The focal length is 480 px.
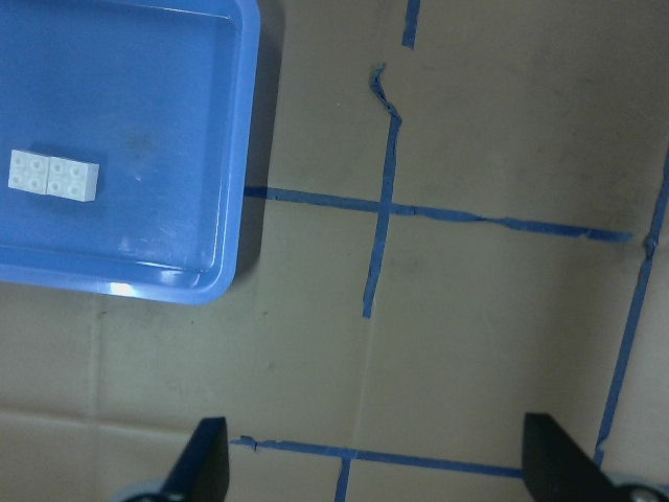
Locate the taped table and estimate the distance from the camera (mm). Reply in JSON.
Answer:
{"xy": [470, 346], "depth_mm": 445}

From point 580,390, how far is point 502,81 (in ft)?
0.958

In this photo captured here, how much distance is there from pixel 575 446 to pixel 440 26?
36.1 centimetres

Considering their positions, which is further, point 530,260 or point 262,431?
point 262,431

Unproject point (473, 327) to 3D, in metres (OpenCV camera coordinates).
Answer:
(0.121, 0.073, 0.442)

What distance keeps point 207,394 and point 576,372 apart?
0.346m

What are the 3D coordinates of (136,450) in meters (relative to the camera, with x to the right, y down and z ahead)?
(-0.198, 0.196, 0.466)

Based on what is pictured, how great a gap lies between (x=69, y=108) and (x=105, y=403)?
0.271 m

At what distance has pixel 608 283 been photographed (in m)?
0.434

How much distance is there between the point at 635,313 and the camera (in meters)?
0.439

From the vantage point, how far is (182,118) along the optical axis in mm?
412

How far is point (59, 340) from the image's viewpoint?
0.448 metres

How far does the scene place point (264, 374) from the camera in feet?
1.482

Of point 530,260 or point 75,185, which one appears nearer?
point 75,185

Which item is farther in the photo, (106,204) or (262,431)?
(262,431)

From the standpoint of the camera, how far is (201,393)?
0.455 m

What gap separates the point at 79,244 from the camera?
0.432m

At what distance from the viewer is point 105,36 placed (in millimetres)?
400
